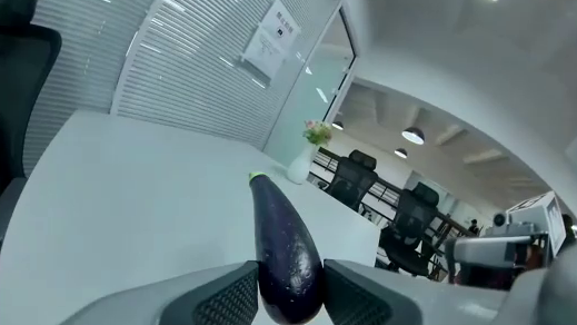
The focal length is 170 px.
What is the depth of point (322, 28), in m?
1.195
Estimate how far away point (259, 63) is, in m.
0.970
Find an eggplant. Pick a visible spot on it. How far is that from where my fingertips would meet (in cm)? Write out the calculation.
Where the fingertips would meet: pixel (307, 256), depth ≈ 11.0 cm
Eggplant: pixel (290, 275), depth ≈ 9.0 cm
Ahead = object depth - fingertip depth = 9.0 - 11.0 = -2.0 cm
Right of the fingertips ≈ -1.1 cm
Down from the fingertips ≈ 0.2 cm
Total distance = √(ahead² + right² + down²) = √((-2.0)² + (-1.1)² + 0.2²) = 2.3 cm
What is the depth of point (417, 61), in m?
1.735
